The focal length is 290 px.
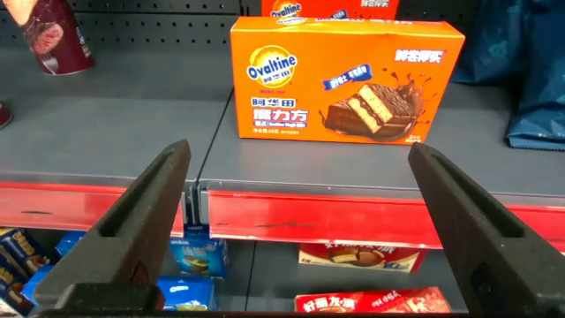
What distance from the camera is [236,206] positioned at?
0.245 metres

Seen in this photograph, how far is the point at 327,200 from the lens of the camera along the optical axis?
24.1cm

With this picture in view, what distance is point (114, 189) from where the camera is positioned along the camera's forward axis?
0.245 m

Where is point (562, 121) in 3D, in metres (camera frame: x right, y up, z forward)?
(0.261, 0.034, 0.266)

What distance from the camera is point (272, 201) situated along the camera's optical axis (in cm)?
24.3

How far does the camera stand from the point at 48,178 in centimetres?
24.7

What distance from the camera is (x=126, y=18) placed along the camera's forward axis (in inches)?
18.12

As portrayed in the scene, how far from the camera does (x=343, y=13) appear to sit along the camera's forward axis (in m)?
0.379

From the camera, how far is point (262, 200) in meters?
0.243

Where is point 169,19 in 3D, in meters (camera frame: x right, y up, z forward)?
(-0.178, 0.221, 0.458)

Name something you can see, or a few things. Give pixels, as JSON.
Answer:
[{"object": "orange box", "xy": [345, 79]}]
